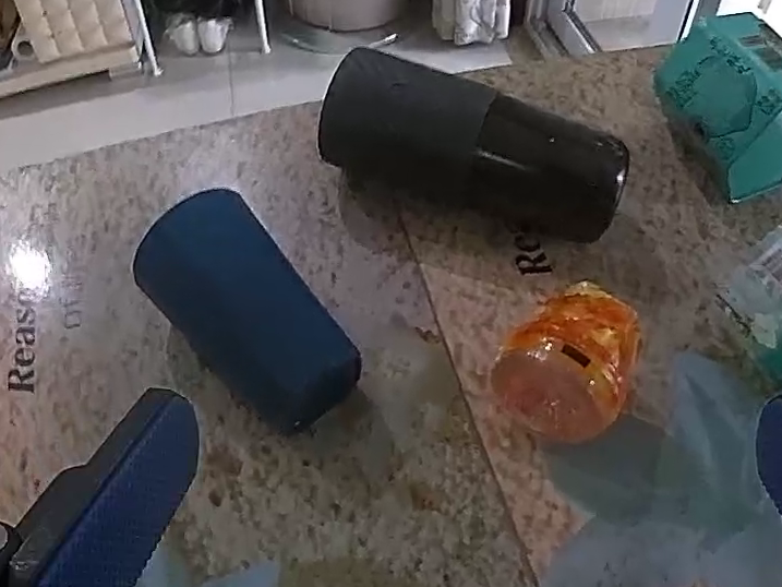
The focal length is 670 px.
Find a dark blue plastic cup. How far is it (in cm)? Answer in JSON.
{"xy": [247, 303], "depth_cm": 29.3}
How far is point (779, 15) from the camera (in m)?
1.936
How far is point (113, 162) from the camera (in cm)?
41.7
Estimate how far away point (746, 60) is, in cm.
39.2
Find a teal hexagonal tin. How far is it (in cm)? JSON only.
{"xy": [745, 107], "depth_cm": 38.8}
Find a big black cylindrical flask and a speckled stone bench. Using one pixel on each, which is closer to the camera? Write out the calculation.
Big black cylindrical flask: at (472, 156), depth ≈ 36.6 cm
Speckled stone bench: at (339, 571), depth ≈ 27.4 cm
Comparison: 27.4 < 36.6
Answer: speckled stone bench
